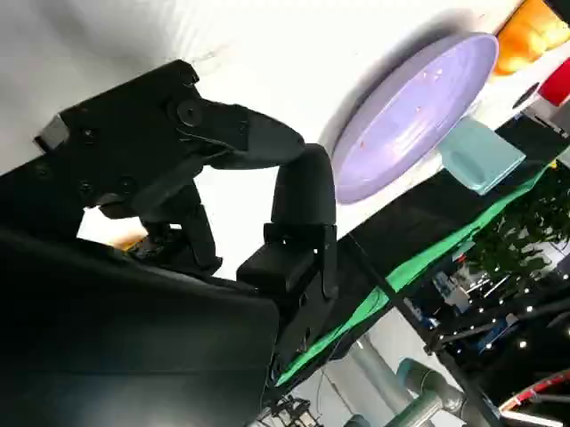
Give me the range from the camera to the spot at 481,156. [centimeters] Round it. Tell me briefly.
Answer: Somewhere near 48 centimeters.
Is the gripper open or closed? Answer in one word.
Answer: Closed
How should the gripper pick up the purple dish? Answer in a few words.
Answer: Grip it gently by the rim.
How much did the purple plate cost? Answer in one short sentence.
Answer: I can't tell the plate's price from the photo.
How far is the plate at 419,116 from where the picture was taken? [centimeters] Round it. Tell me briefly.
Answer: 36 centimeters, roughly.
